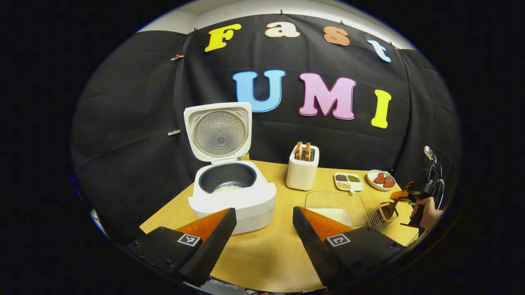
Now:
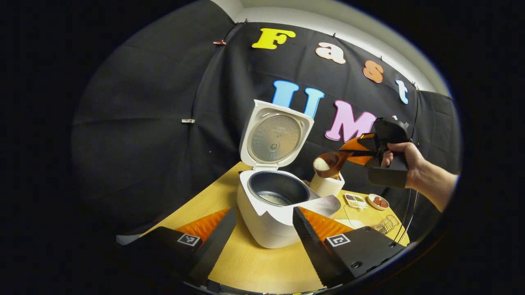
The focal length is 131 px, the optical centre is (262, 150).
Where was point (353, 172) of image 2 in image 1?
[346, 145]
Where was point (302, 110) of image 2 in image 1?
[267, 94]
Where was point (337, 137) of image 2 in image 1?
[313, 111]
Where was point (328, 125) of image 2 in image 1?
[300, 102]
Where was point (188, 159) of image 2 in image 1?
[185, 163]
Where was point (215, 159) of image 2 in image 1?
hidden
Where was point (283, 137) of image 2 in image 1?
[225, 130]
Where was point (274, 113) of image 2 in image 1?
[205, 113]
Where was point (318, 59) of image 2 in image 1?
[270, 40]
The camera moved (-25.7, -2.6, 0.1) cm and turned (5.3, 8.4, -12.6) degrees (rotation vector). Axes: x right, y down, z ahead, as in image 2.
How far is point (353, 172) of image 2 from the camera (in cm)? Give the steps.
Same point in image 1: (346, 145)
Lens distortion: too large to triangulate
Estimated depth ≈ 79.2 cm
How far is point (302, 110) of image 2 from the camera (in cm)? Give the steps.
Same point in image 1: (267, 94)
Lens distortion: too large to triangulate
Estimated depth ≈ 76.0 cm
